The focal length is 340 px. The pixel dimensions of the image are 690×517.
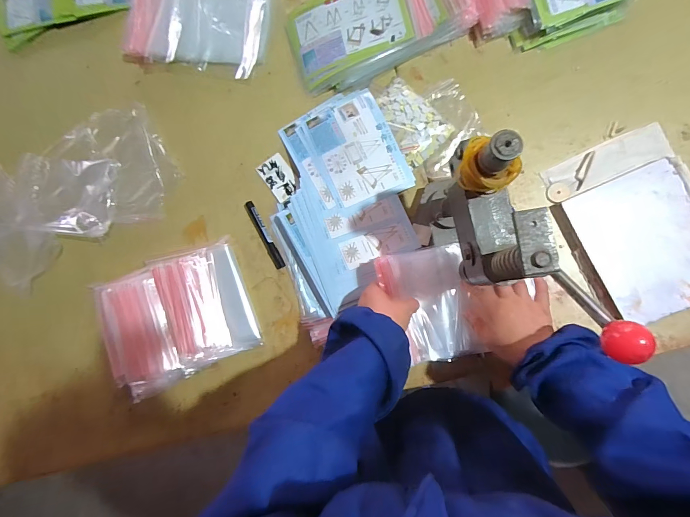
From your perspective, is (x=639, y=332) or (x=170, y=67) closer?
(x=639, y=332)

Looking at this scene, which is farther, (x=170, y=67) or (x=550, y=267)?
(x=170, y=67)

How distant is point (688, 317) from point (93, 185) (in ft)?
3.441

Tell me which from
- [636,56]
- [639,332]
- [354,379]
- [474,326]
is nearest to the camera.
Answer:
[639,332]

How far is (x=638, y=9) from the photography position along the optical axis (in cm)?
57.0

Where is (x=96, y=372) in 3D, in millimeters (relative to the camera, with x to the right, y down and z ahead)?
(-454, 209, 625)

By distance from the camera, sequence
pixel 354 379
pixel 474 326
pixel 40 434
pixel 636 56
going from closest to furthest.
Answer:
1. pixel 354 379
2. pixel 474 326
3. pixel 636 56
4. pixel 40 434

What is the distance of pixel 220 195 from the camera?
0.635 meters

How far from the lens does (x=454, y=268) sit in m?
0.544

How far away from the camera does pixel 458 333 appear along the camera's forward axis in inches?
20.56

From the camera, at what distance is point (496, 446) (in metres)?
0.561

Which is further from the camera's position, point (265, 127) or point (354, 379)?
point (265, 127)

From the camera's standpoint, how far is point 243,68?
638 millimetres

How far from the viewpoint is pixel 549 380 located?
0.404 metres

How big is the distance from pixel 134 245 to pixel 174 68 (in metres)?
0.340

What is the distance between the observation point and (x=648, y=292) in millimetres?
527

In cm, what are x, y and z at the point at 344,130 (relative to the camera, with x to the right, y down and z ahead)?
(0.0, -22.5, 60.4)

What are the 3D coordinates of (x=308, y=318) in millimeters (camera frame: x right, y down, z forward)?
(-64, 107, 609)

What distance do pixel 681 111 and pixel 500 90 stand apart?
0.286m

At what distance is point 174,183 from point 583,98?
0.741 metres

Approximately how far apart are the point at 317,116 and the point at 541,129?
39.3cm

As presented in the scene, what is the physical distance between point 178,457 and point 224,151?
1303 millimetres

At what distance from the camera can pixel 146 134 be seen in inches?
24.93
